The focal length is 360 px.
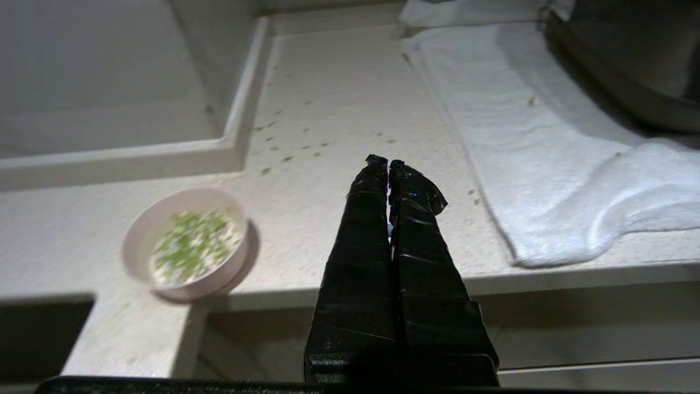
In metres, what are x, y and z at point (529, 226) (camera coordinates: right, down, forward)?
(0.184, 0.023, 0.362)

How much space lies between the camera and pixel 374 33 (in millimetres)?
704

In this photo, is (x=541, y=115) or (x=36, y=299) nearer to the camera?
(x=36, y=299)

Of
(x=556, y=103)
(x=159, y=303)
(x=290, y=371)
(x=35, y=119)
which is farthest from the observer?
(x=290, y=371)

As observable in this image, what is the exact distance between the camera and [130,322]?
33.7 cm

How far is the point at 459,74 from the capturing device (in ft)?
1.858

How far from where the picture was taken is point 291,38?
0.722 metres

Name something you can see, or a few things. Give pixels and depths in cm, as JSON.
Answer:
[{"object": "pale pink bowl", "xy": [186, 251], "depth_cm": 36.1}]

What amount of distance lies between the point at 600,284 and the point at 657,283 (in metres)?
0.100

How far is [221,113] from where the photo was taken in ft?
1.477

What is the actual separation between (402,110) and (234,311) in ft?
1.160

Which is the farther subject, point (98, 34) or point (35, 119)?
point (35, 119)

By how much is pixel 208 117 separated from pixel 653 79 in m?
0.503

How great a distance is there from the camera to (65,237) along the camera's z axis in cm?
41.5

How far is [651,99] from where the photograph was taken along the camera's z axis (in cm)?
39.1

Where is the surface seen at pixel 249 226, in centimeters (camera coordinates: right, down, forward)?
(-11.3, 2.6, 40.5)

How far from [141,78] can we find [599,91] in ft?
1.926

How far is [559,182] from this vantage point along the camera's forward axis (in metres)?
0.398
